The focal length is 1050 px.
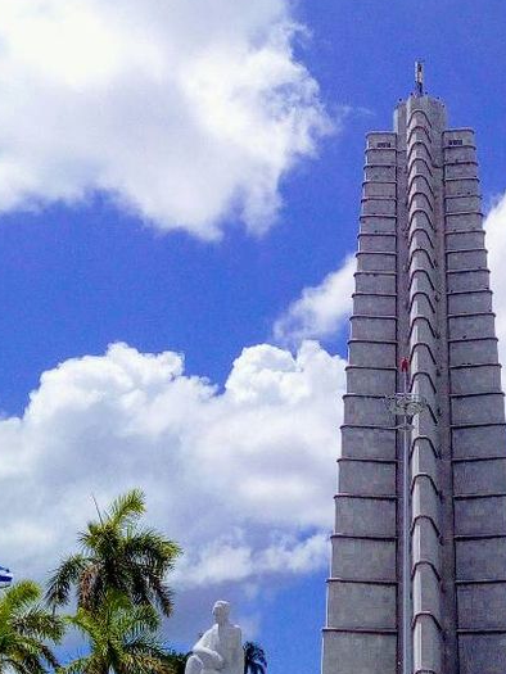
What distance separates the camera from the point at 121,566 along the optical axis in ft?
89.7

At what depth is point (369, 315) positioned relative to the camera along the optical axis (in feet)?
233

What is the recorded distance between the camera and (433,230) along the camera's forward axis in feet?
245

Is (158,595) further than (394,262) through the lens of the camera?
No

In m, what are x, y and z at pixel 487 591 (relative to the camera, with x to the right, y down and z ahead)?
(13.91, 15.04, 62.04)

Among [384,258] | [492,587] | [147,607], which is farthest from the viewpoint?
[384,258]

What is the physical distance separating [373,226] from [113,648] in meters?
53.7

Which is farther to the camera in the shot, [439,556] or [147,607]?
[439,556]

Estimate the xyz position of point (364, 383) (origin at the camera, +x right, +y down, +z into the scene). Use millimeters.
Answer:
(7355, 3056, 68779)

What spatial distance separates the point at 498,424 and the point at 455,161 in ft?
72.0

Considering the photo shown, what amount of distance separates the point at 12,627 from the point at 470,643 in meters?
38.1

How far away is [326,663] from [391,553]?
7464 millimetres

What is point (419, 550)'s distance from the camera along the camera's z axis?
2297 inches

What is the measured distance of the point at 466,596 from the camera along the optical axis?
62440 mm

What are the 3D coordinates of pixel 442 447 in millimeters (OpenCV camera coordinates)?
(12127, 7066, 66573)

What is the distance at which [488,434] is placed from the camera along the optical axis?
216 ft

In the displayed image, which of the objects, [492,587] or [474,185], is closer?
[492,587]

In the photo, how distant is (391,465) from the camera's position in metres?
66.1

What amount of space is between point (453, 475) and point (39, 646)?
4031 cm

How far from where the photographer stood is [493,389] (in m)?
67.4

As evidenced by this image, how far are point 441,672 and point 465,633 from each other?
17.7ft

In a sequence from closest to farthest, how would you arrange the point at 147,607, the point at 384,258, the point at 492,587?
the point at 147,607
the point at 492,587
the point at 384,258

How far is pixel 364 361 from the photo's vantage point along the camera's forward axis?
69623 mm
